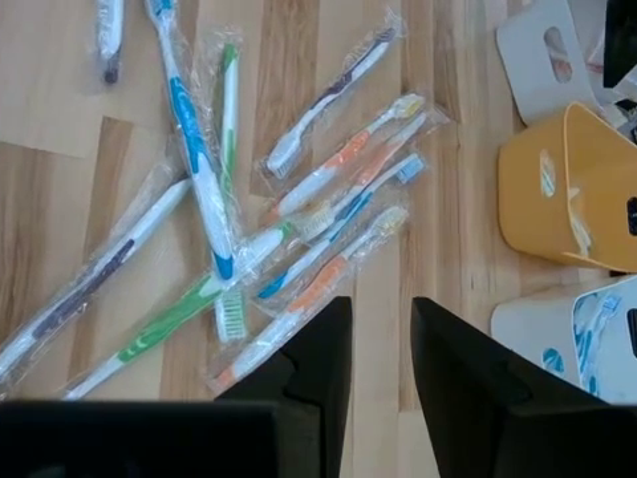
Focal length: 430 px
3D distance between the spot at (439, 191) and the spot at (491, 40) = 0.21 metres
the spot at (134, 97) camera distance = 0.24 metres
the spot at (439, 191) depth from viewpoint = 0.38 metres
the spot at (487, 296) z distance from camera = 0.40 metres
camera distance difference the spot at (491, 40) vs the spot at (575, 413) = 0.43 metres
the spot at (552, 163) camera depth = 0.38 metres
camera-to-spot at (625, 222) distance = 0.50 metres
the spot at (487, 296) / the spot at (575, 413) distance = 0.39 metres
